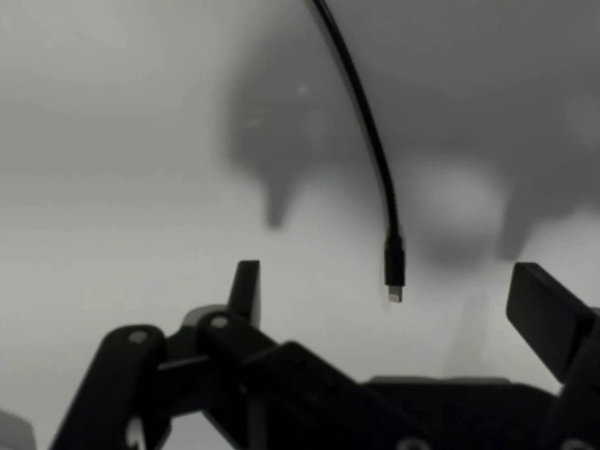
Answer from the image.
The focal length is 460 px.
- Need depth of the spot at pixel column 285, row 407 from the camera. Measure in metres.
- The camera is 0.085m from the spot at pixel column 285, row 407.
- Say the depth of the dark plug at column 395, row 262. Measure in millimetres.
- About 181mm from the camera.
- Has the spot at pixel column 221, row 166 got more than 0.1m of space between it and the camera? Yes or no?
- Yes.
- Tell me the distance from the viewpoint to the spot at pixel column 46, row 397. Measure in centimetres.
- About 22.6cm.
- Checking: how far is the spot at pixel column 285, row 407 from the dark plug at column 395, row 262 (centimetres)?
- approx 10.6cm
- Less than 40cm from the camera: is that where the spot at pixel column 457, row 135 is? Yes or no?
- Yes.
